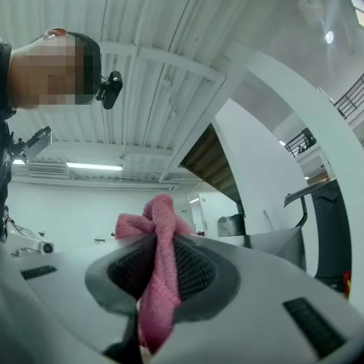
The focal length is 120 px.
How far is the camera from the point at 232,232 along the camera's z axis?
2281mm

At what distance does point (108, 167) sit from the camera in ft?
7.041

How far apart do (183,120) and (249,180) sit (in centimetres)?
141.4

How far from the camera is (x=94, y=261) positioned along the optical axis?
5.2 cm

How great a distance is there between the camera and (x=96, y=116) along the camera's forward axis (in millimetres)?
1411

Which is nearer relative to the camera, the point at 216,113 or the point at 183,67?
the point at 183,67

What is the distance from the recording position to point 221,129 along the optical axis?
154.9 cm

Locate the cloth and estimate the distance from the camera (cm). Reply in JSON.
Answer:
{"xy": [160, 247], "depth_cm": 9.5}

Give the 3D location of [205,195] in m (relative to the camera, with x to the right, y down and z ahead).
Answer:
(0.835, 0.466, 4.277)

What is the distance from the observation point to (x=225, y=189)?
3086mm

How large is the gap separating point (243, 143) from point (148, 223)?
1.942m

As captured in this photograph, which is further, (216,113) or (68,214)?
(68,214)

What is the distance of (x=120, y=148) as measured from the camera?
2.109 meters

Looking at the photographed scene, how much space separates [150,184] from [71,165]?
2.161m

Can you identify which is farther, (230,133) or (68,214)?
(68,214)

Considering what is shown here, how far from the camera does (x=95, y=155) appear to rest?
7.213 ft

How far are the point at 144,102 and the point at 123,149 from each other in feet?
3.083

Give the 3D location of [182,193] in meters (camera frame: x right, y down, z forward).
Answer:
(0.018, 0.437, 4.247)
